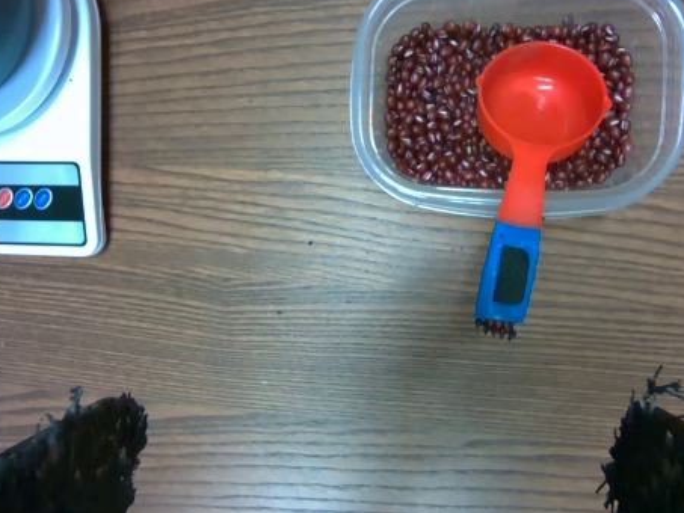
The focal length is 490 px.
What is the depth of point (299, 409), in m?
0.327
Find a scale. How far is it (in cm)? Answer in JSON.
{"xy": [3, 189], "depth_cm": 32.1}
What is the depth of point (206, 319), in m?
0.331
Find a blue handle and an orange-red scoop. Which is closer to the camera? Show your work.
Blue handle: at (506, 279), depth: about 22.1 cm
Orange-red scoop: at (544, 101), depth: about 27.0 cm
Depths: 22.1 < 27.0
Closer: blue handle
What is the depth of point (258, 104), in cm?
32.1
